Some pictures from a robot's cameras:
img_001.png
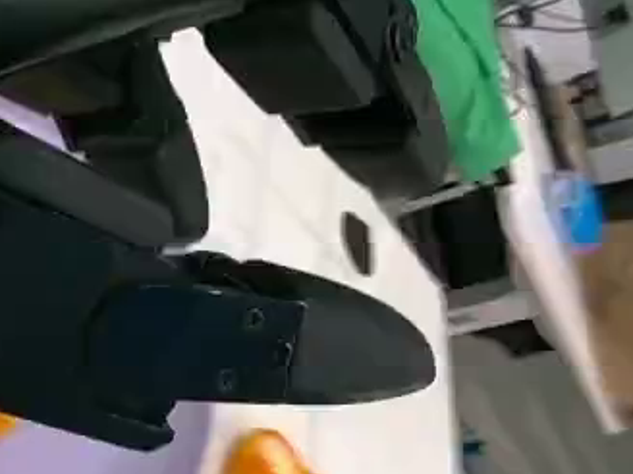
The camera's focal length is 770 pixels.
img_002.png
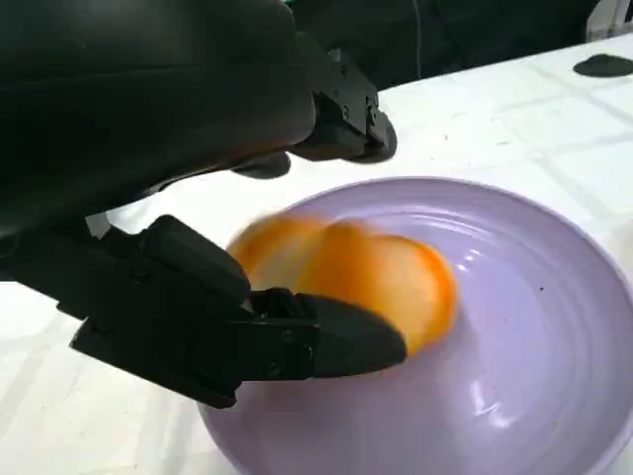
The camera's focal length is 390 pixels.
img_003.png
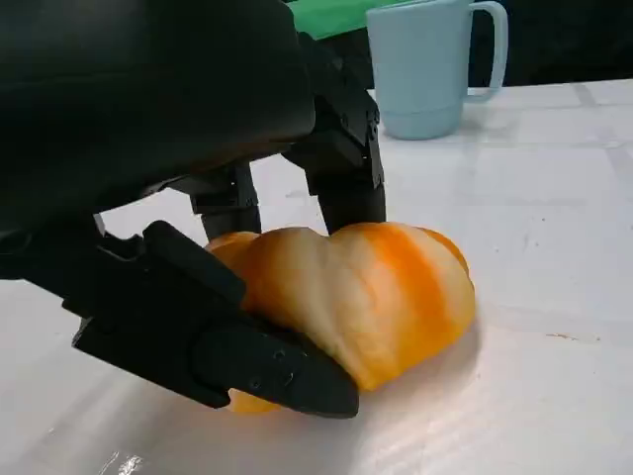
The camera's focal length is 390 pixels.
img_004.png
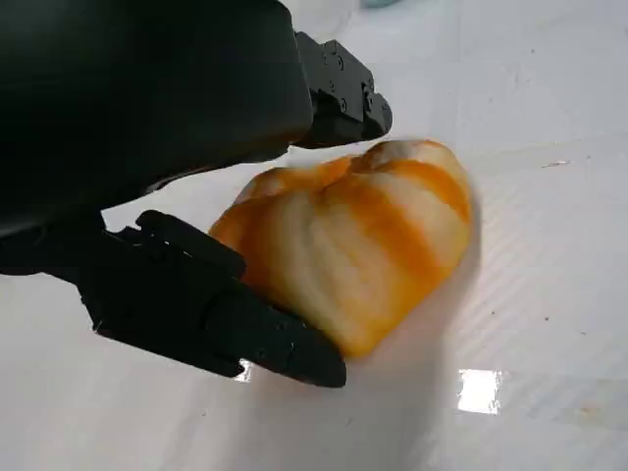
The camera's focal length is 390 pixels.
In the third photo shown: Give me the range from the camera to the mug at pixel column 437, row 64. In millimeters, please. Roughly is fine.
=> approx. 297 mm
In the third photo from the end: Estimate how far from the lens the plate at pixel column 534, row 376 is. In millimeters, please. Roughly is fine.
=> approx. 165 mm
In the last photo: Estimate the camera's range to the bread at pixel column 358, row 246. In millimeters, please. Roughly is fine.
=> approx. 126 mm
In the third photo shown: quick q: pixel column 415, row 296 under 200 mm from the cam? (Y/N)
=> Y
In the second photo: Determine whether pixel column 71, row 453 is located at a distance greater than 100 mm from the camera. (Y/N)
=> Y
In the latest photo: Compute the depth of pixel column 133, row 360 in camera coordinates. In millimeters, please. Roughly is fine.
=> approx. 194 mm
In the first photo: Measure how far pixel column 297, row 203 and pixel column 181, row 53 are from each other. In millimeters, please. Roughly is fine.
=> approx. 146 mm
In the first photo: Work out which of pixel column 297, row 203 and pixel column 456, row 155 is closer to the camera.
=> pixel column 297, row 203
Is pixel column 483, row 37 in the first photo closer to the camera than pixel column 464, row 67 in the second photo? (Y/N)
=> N
